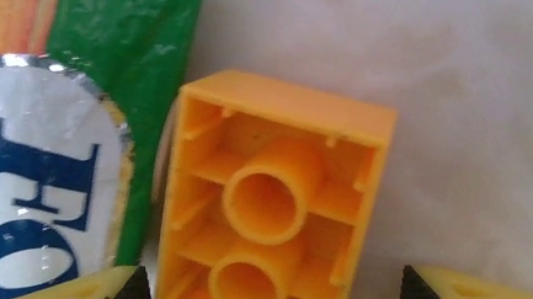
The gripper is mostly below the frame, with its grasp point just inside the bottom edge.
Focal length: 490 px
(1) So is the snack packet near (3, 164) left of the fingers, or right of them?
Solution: left
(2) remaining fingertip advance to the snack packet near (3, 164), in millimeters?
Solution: 7 mm
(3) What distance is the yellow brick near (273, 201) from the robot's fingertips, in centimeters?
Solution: 2.3 cm
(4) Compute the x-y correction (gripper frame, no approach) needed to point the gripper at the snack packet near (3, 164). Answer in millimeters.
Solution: 50 mm to the left, 25 mm up
